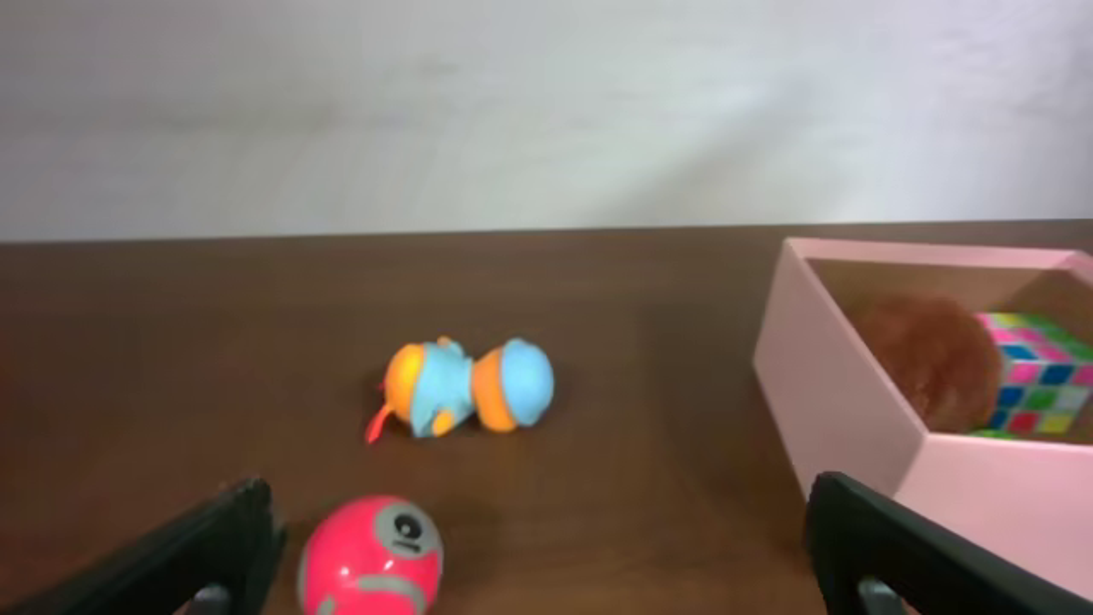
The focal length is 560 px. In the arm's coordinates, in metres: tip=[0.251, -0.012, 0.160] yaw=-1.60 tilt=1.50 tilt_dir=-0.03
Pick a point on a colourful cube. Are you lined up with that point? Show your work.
Colourful cube: pixel (1046, 392)
Going straight down, the gripper lands: below the picture
Offset right in the picture ≈ 0.309 m
Offset up in the picture ≈ 0.199 m
Picture right, in the arm's axes = (cos(yaw), sin(yaw)) = (cos(-1.60), sin(-1.60)) = (-0.029, -1.000)
Picture up, in the arm's axes = (-sin(yaw), cos(yaw)) = (1.000, -0.029)
Move = offset right × picture right + offset up × picture up = 0.309 × (-0.029, -1.000) + 0.199 × (1.000, -0.029) = (0.190, -0.315) m
New position = tip + move = (0.251, -0.012) + (0.190, -0.315) = (0.441, -0.327) m
Length of the move = √(0.190² + (-0.315)²) = 0.368 m
Lined up (within 0.02 m)? 0.368 ≥ 0.02, so no
